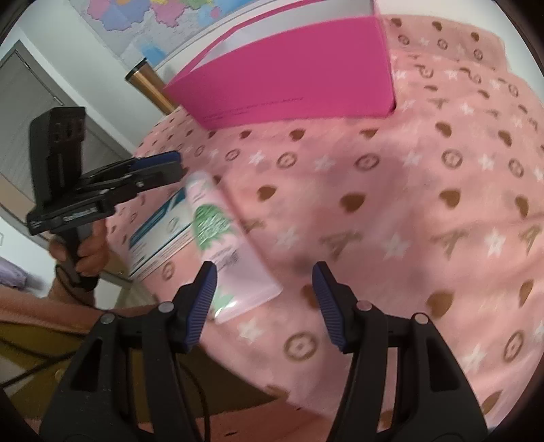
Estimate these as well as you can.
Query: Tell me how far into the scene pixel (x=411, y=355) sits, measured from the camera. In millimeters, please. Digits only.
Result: 47
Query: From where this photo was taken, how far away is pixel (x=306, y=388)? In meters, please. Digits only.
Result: 0.094
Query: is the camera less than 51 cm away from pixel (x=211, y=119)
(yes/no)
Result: Yes.
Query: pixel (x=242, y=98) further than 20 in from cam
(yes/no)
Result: No.
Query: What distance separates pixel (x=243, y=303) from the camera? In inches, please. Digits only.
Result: 5.2
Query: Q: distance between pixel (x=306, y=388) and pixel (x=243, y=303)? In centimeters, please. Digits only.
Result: 7.3
